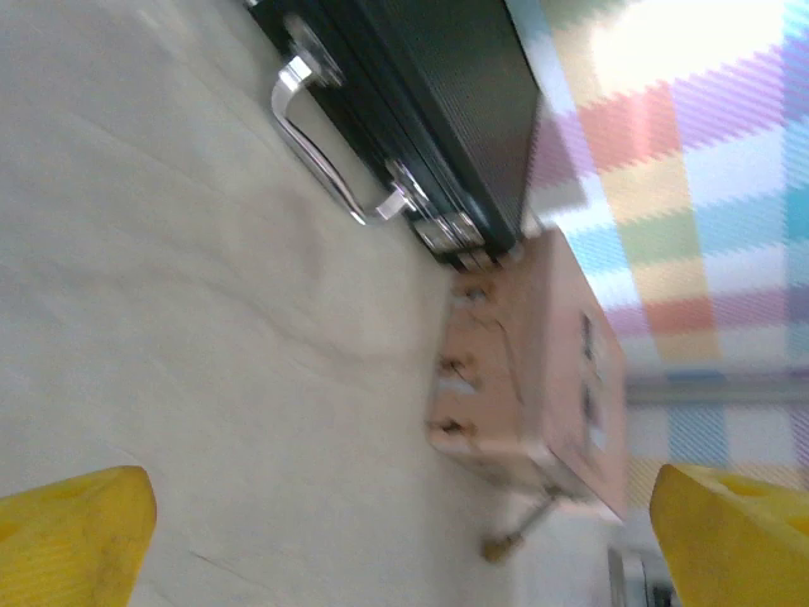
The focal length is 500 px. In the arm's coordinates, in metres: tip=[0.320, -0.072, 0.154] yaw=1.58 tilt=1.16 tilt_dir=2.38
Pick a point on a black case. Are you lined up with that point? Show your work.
Black case: pixel (436, 95)
Going straight down, the gripper lands at: (55, 470)
Error right in the picture ≈ 0.130 m
Error up in the picture ≈ 0.195 m
Picture right, in the arm's axes = (cos(yaw), sin(yaw)) = (cos(1.58), sin(1.58)) = (-0.009, 1.000)
Picture up, in the arm's axes = (-sin(yaw), cos(yaw)) = (-1.000, -0.009)
Move = error right × picture right + error up × picture up = 0.130 × (-0.009, 1.000) + 0.195 × (-1.000, -0.009) = (-0.196, 0.128) m
Target = tip + move = (0.320, -0.072) + (-0.196, 0.128) = (0.124, 0.056) m
Length of the move = √((-0.196)² + 0.128²) = 0.234 m
Lined up (within 0.02 m)? 0.234 ≥ 0.02, so no
